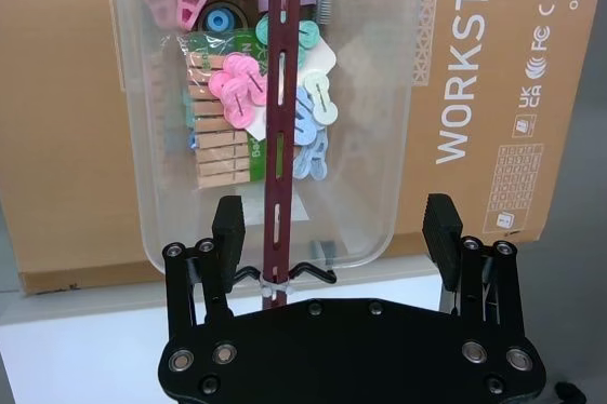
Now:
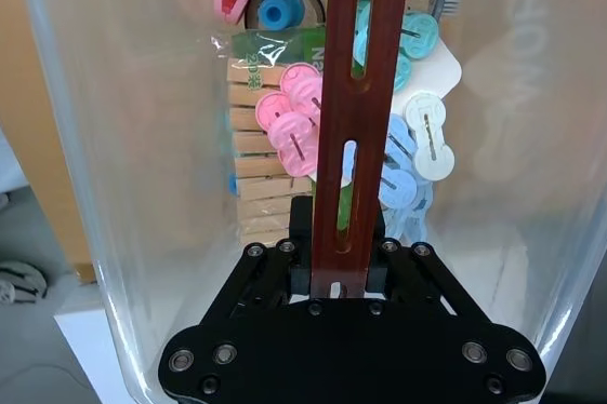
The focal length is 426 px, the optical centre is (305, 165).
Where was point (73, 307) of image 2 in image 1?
[14, 318]
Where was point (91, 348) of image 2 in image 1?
[27, 363]
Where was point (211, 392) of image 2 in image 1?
on the gripper
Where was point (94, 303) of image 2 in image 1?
[41, 313]
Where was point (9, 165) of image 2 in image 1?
out of view
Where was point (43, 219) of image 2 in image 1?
out of view
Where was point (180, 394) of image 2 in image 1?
on the gripper
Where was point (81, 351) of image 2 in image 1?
[15, 367]
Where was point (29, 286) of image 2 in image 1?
out of view
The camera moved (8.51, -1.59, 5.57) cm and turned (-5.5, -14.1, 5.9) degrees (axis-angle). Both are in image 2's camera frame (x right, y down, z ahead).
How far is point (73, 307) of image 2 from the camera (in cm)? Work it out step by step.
Same point in image 1: (14, 318)
Lens distortion: small
With the camera's turn undone = (14, 318) rotated by (5.5, 14.1, -5.9) degrees = (166, 278)
Shift in x = 166 - 73 = 93 px
Pixels from centre = 166 - 305 = -139 px
Depth = (focal length × move right - pixels from centre × move ahead) / shift = (426 × 8.51 - (-139) × 5.57) / 93 = (3625.26 - (-774.23)) / 93 = 4399.49 / 93 = 47.3 cm
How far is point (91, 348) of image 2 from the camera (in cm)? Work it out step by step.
Same point in image 1: (27, 363)
Lens distortion: small
With the camera's turn undone = (27, 363) rotated by (5.5, 14.1, -5.9) degrees = (181, 315)
Shift in x = 181 - 91 = 90 px
Pixels from centre = 181 - 305 = -124 px
Depth = (focal length × move right - pixels from centre × move ahead) / shift = (426 × 8.51 - (-124) × 5.57) / 90 = (3625.26 - (-690.68)) / 90 = 4315.94 / 90 = 48.0 cm
